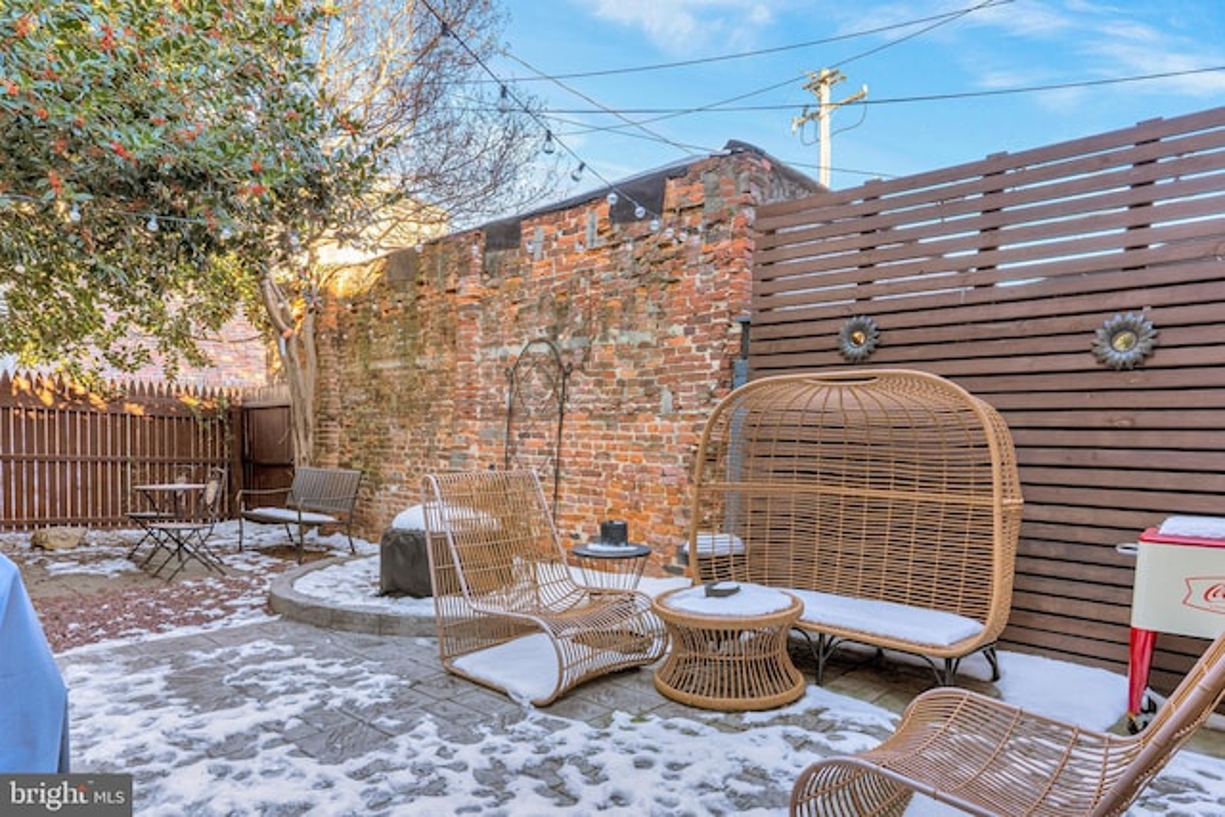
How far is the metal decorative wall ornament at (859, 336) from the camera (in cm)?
390.0
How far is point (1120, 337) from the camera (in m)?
3.139
